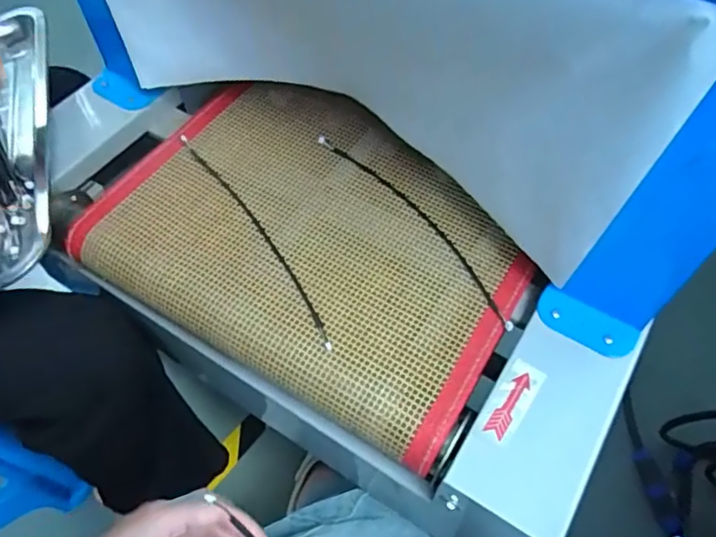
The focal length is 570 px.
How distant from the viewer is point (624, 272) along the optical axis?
419 mm

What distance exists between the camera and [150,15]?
54.0 centimetres

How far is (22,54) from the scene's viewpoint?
0.661 meters

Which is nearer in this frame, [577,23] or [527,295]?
[577,23]

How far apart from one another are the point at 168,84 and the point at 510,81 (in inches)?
14.67

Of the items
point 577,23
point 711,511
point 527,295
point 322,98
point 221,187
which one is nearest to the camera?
point 577,23

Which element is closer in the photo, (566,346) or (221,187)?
(566,346)

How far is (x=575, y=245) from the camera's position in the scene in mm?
429

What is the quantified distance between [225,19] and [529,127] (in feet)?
0.991

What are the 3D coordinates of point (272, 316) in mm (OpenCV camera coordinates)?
(-74, 41, 485)

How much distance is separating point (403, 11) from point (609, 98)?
16.1 centimetres

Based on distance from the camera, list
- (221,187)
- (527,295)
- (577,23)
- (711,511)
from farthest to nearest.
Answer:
(711,511)
(221,187)
(527,295)
(577,23)

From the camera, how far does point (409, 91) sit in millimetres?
482

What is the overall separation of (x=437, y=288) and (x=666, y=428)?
2.187ft

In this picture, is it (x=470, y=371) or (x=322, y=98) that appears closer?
(x=470, y=371)

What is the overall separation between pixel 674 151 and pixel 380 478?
1.317 feet

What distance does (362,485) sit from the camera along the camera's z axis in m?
0.575

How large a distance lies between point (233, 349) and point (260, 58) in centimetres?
28.5

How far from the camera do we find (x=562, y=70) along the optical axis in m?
0.344

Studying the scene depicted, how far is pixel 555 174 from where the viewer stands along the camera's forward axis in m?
0.413

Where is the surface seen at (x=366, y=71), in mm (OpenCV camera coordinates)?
(8, -178, 511)

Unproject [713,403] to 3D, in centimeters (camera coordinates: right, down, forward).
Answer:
(54.6, 20.7, 86.7)

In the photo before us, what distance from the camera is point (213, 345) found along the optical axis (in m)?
0.500
